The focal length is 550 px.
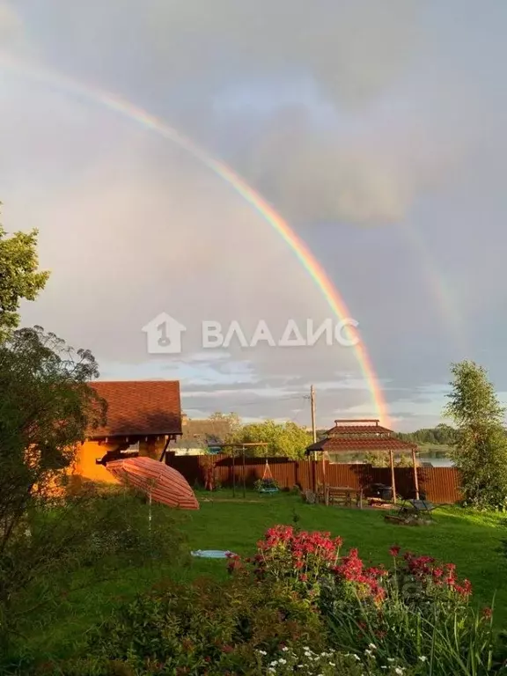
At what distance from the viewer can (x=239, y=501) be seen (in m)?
23.1

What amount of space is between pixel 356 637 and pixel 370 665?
0.90 m

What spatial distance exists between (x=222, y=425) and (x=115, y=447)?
43.7 meters

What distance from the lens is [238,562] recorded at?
6.40 metres

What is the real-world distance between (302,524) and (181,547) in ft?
35.8

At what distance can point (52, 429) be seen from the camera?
5043 mm

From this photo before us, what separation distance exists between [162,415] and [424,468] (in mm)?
12635

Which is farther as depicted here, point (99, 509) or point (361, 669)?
point (99, 509)

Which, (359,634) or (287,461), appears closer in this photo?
(359,634)

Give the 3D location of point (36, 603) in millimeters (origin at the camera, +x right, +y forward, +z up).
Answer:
(-1892, 4840, -2314)

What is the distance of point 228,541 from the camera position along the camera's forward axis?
41.8 ft

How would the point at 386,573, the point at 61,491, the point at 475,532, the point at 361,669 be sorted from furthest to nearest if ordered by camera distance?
the point at 475,532 > the point at 386,573 > the point at 61,491 > the point at 361,669

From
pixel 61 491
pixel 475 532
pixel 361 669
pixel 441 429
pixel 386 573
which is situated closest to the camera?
pixel 361 669

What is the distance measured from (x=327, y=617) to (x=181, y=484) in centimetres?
1324

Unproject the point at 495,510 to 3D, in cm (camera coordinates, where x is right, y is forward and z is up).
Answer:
(998, 2284, -712)

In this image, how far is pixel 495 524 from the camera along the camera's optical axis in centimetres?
1953

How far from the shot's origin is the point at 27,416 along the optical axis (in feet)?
16.1

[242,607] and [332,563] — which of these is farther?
[332,563]

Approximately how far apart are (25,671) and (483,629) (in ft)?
13.6

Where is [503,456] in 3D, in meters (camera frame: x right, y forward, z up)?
(10.31, 22.94, -4.89)

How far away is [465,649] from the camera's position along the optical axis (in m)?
4.73

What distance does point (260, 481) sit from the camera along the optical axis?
94.5ft

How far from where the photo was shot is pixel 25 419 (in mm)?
4855
